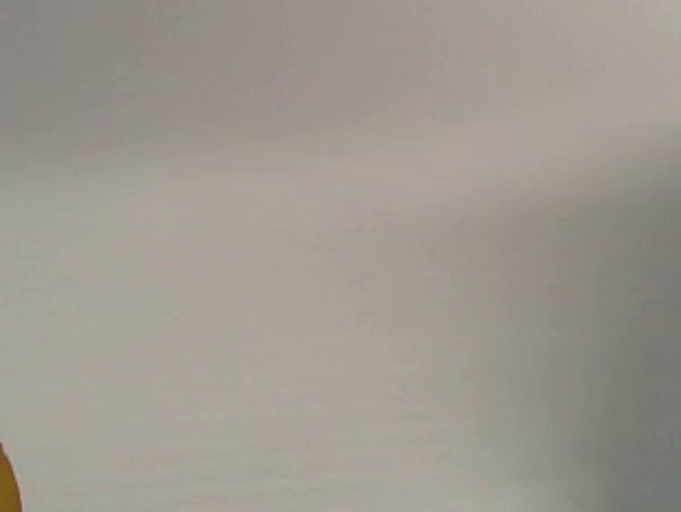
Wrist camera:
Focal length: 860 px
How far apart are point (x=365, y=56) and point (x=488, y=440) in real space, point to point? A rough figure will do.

0.10 m

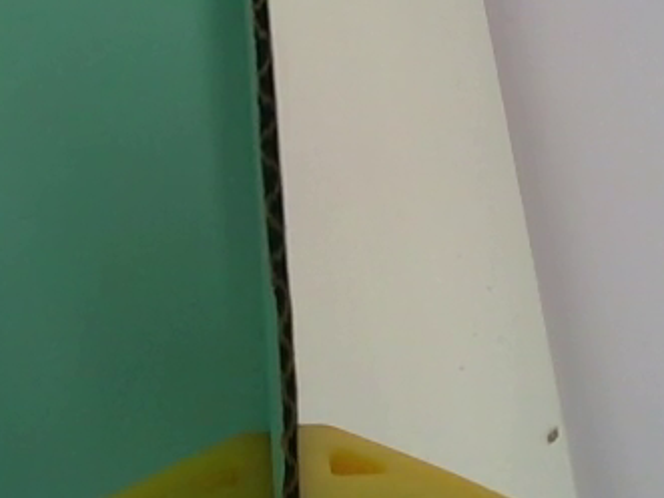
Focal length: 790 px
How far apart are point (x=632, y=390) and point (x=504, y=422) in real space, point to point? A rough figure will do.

0.07 m

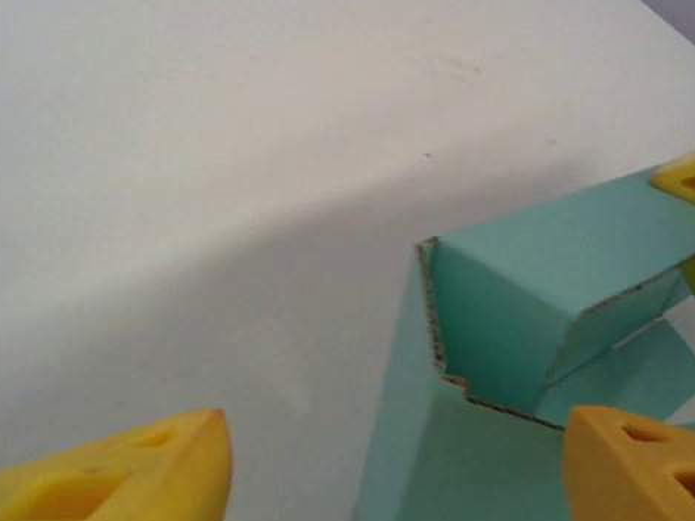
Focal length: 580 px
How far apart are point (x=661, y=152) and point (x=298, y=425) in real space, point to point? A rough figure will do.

0.34 m

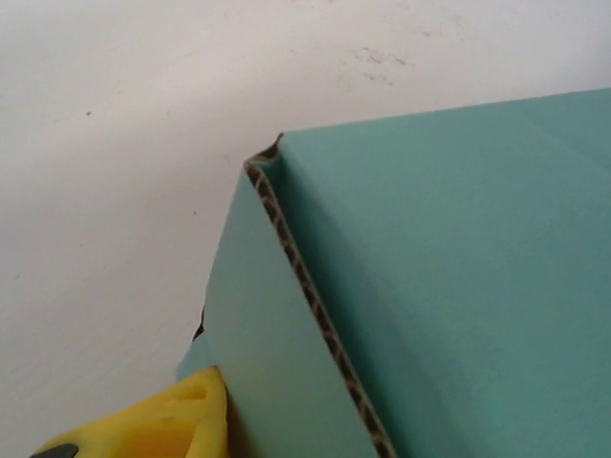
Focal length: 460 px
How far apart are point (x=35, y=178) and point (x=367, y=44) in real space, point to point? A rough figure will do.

0.17 m

